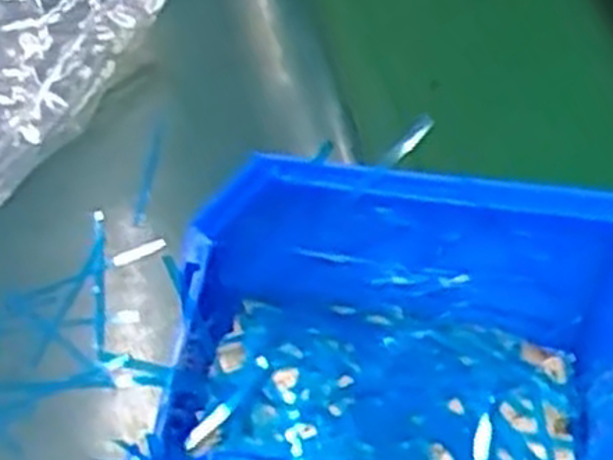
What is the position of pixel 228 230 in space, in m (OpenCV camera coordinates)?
(-0.026, 0.000, 0.349)

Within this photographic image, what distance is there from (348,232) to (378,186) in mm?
21

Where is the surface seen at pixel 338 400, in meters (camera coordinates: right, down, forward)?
(0.010, 0.053, 0.333)

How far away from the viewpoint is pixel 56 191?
412 millimetres

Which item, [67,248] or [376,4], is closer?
[67,248]

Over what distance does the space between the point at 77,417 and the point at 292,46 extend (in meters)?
0.21

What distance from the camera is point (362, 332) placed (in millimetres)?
353

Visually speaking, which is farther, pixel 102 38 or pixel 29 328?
pixel 102 38

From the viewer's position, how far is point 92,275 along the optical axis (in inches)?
15.14

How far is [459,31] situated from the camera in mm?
611

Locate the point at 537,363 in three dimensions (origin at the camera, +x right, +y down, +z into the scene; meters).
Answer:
(0.074, 0.043, 0.351)

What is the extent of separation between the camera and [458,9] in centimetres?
60.0

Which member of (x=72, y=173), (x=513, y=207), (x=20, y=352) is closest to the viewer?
(x=513, y=207)

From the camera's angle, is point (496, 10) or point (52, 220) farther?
point (496, 10)

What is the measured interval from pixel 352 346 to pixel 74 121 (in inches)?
6.29

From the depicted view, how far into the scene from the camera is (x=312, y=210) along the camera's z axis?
335 millimetres

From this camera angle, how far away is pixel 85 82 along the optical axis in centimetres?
43.1

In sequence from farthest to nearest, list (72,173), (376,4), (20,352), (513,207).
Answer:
1. (376,4)
2. (72,173)
3. (20,352)
4. (513,207)

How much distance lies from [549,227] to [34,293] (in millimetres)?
181

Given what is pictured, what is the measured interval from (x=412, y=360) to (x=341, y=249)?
0.138ft

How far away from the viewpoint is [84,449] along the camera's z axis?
1.131 ft

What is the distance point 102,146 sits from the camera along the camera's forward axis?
44.2cm
